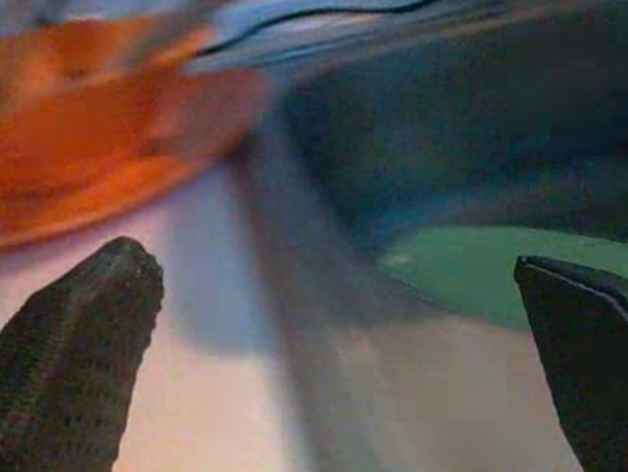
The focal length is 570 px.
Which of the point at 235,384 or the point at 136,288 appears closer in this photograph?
the point at 136,288

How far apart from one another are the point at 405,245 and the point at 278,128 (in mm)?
195

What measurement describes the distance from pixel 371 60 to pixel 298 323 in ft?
1.005

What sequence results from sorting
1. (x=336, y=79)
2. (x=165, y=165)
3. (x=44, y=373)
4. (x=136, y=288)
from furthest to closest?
(x=336, y=79)
(x=165, y=165)
(x=136, y=288)
(x=44, y=373)

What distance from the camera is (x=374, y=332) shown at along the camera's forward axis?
172 millimetres

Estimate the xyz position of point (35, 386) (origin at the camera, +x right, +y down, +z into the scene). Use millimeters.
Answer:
(-31, 17, 62)

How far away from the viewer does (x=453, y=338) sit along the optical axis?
166 mm

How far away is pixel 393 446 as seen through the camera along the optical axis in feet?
0.448

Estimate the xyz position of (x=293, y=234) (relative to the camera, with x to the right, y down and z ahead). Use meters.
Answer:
(-0.008, 0.000, 0.228)

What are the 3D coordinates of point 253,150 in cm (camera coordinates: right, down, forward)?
(-3.3, -4.6, 30.5)

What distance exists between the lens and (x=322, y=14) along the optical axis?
0.498 m

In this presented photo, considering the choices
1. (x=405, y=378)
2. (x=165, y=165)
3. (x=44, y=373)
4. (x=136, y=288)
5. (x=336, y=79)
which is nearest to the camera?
(x=44, y=373)

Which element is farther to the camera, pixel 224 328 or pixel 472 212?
pixel 472 212

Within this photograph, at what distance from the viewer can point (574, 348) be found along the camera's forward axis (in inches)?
3.42

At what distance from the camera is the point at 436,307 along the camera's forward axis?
179mm

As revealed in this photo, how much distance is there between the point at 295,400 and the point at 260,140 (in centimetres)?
19.3

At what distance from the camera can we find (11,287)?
0.223 metres

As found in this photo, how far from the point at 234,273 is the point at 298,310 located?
0.037 metres

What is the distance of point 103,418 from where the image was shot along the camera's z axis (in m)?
0.077

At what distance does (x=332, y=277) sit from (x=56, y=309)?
133 mm

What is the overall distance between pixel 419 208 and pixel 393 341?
0.337m

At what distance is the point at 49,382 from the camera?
6.4 cm

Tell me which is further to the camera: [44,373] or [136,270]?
[136,270]
